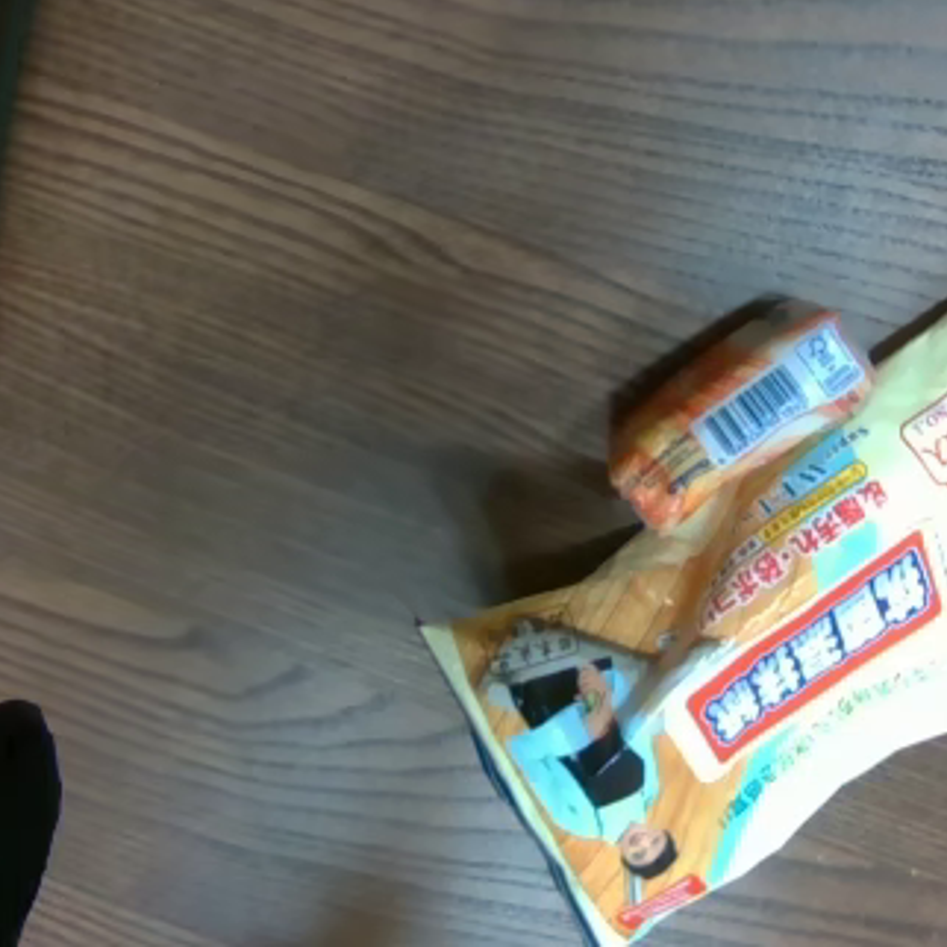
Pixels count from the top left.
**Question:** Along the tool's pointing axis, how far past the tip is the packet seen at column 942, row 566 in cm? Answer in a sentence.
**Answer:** I'd say 16.5 cm.

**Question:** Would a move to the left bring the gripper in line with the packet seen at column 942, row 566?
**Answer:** No

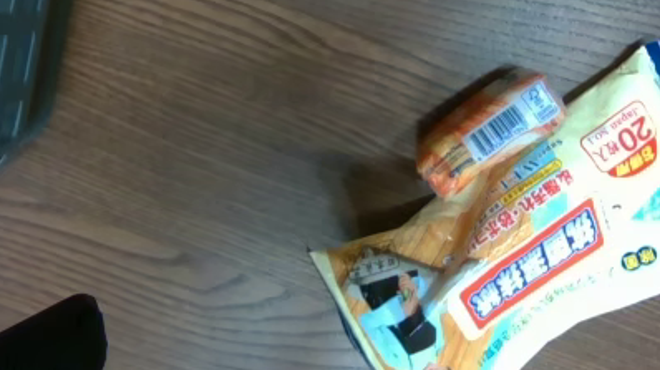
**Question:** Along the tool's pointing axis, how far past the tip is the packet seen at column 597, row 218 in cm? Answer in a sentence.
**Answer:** I'd say 16.4 cm.

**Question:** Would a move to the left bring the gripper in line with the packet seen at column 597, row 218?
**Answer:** No

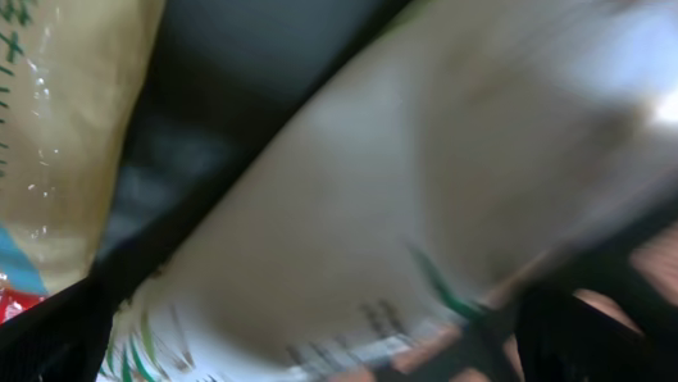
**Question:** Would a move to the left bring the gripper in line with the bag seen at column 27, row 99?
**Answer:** Yes

